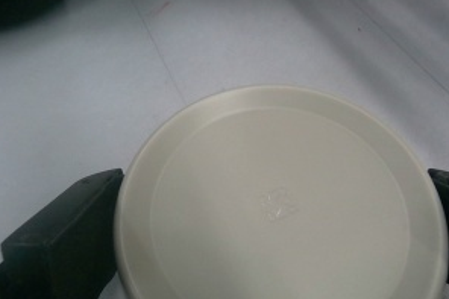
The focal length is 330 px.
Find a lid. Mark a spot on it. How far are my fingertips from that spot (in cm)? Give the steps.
Where the fingertips would meet: pixel (268, 184), depth ≈ 11.2 cm
Lid: pixel (281, 248), depth ≈ 7.0 cm
Ahead = object depth - fingertip depth = 7.0 - 11.2 = -4.2 cm
Right of the fingertips ≈ 0.0 cm
Down from the fingertips ≈ 1.1 cm
Total distance = √(ahead² + right² + down²) = √((-4.2)² + 0.0² + 1.1²) = 4.3 cm
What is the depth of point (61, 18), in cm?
15.1
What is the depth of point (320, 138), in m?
0.085
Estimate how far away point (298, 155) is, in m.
0.083
